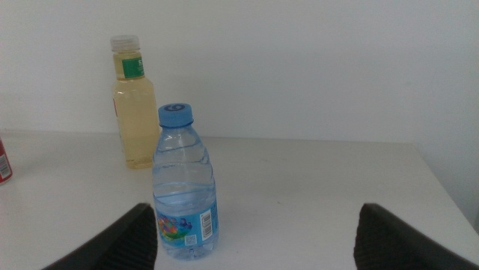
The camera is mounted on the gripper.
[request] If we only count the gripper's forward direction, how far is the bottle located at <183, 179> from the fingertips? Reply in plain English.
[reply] Counting only the direction the gripper points, the bottle located at <183, 179> is ahead of the jaw tips by 18.7 cm.
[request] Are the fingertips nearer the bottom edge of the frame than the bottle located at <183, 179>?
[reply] Yes.
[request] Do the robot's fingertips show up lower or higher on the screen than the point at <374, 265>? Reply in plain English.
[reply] In the image, the robot's fingertips appear higher than the point at <374, 265>.
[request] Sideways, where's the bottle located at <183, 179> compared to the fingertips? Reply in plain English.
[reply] Taken left-right from the claw, the bottle located at <183, 179> is located 6.1 cm to the left.
